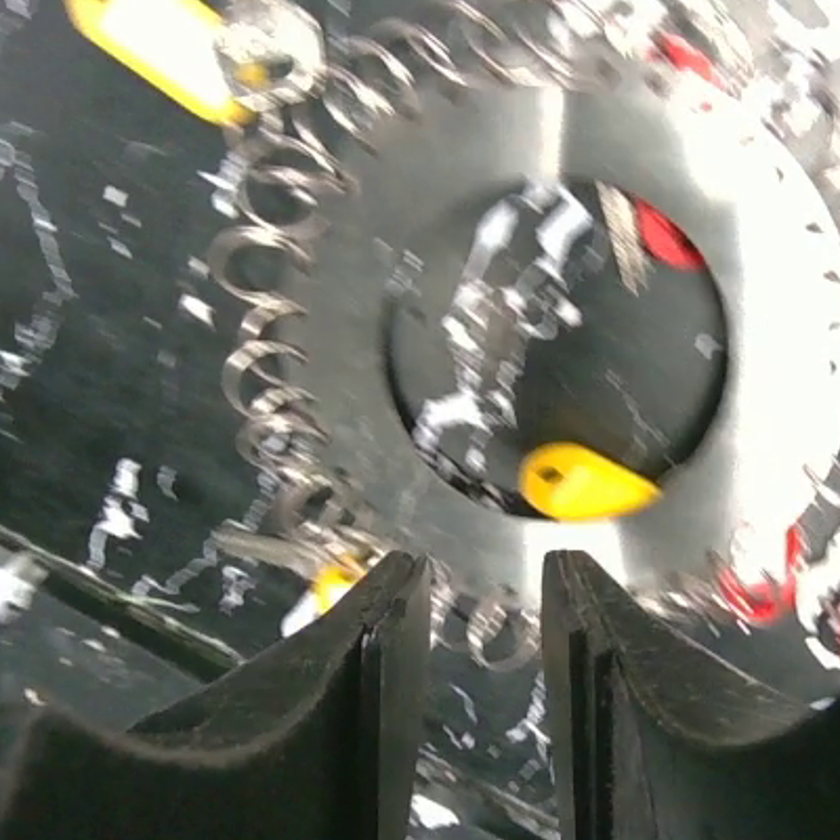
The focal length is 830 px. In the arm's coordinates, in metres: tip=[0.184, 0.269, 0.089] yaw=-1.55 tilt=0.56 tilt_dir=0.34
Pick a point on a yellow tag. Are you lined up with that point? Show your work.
Yellow tag: at (127, 7)
Spot straight below the gripper: (519, 424)
Error right in the image ≈ -0.095 m
Error up in the image ≈ 0.099 m
Image right, in the arm's axes = (cos(yaw), sin(yaw)) = (cos(-1.55), sin(-1.55)) = (0.021, -1.000)
Image up, in the arm's axes = (-sin(yaw), cos(yaw)) = (1.000, 0.021)
Move = error right * image right + error up * image up = -0.095 * (0.021, -1.000) + 0.099 * (1.000, 0.021) = (0.097, 0.097) m
New position = tip + move = (0.184, 0.269) + (0.097, 0.097) = (0.281, 0.366) m
Length of the move = sqrt(0.097^2 + 0.097^2) = 0.137 m
Lined up (within 0.02 m)? 0.137 >= 0.02, so no
